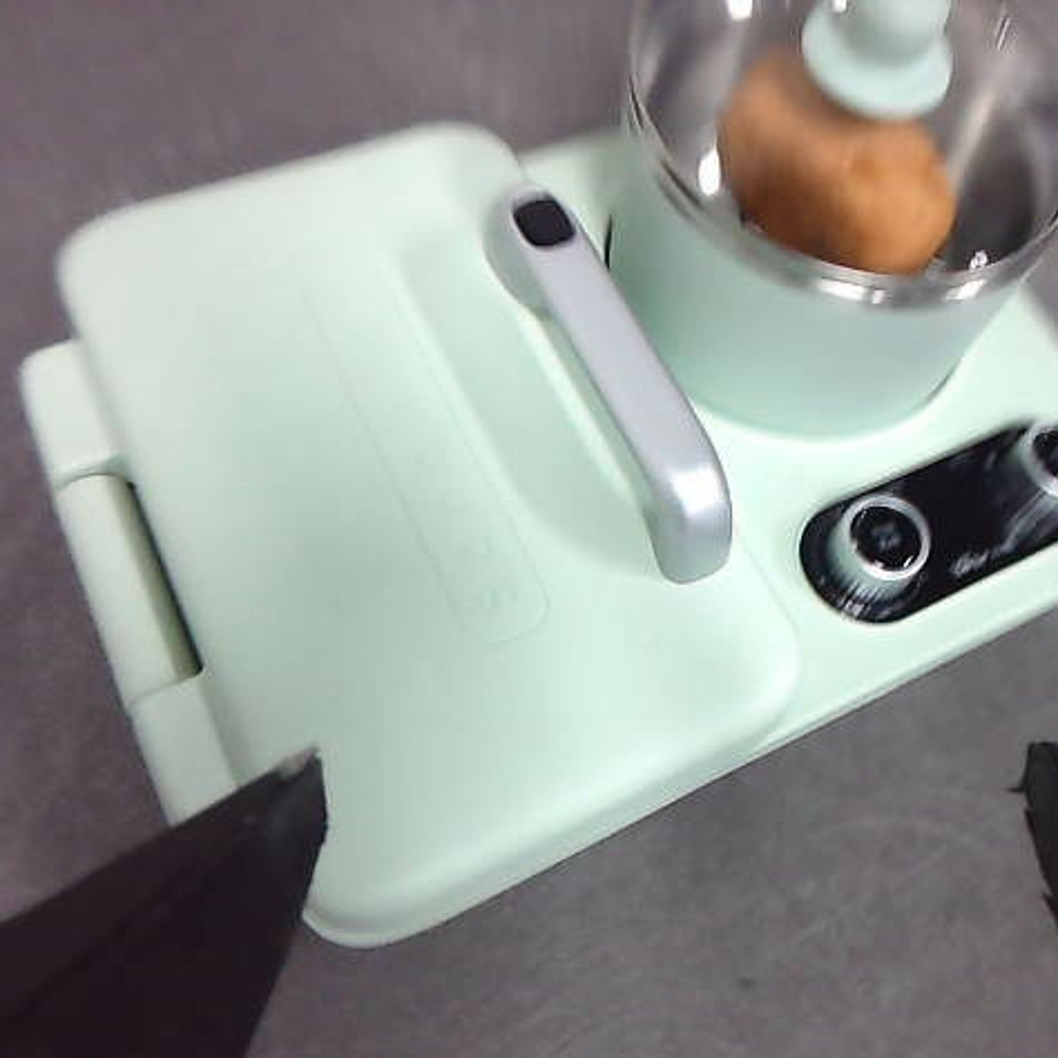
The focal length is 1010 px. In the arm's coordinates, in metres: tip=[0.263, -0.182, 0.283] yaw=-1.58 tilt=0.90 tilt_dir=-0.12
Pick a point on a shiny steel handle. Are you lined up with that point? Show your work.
Shiny steel handle: at (543, 257)
Going straight down, the gripper lands at: (578, 1011)
Offset right in the image ≈ -0.027 m
Offset up in the image ≈ 0.202 m
Image right, in the arm's axes = (cos(yaw), sin(yaw)) = (cos(-1.58), sin(-1.58)) = (-0.009, -1.000)
Image up, in the arm's axes = (-sin(yaw), cos(yaw)) = (1.000, -0.009)
Move = offset right × image right + offset up × image up = -0.027 × (-0.009, -1.000) + 0.202 × (1.000, -0.009) = (0.202, 0.025) m
Goal = tip + move = (0.263, -0.182) + (0.202, 0.025) = (0.465, -0.157) m
Distance to move = √(0.202² + 0.025²) = 0.204 m
Lined up (within 0.02 m)? 0.204 ≥ 0.02, so no
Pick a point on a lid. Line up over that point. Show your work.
Lid: at (980, 83)
Going straight down, the gripper lands at: (578, 1011)
Offset right in the image ≈ 0.133 m
Offset up in the image ≈ 0.309 m
Image right, in the arm's axes = (cos(yaw), sin(yaw)) = (cos(-1.58), sin(-1.58)) = (-0.009, -1.000)
Image up, in the arm's axes = (-sin(yaw), cos(yaw)) = (1.000, -0.009)
Move = offset right × image right + offset up × image up = 0.133 × (-0.009, -1.000) + 0.309 × (1.000, -0.009) = (0.308, -0.136) m
Goal = tip + move = (0.263, -0.182) + (0.308, -0.136) = (0.571, -0.318) m
Distance to move = √(0.308² + (-0.136)²) = 0.337 m
Lined up before moving (within 0.02 m)? 0.337 ≥ 0.02, so no
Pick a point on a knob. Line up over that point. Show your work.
Knob: at (880, 541)
Going straight down, the gripper lands at: (578, 1011)
Offset right in the image ≈ 0.096 m
Offset up in the image ≈ 0.142 m
Image right, in the arm's axes = (cos(yaw), sin(yaw)) = (cos(-1.58), sin(-1.58)) = (-0.009, -1.000)
Image up, in the arm's axes = (-sin(yaw), cos(yaw)) = (1.000, -0.009)
Move = offset right × image right + offset up × image up = 0.096 × (-0.009, -1.000) + 0.142 × (1.000, -0.009) = (0.141, -0.097) m
Goal = tip + move = (0.263, -0.182) + (0.141, -0.097) = (0.404, -0.279) m
Distance to move = √(0.141² + (-0.097)²) = 0.171 m
Lined up before moving (within 0.02 m)? 0.171 ≥ 0.02, so no
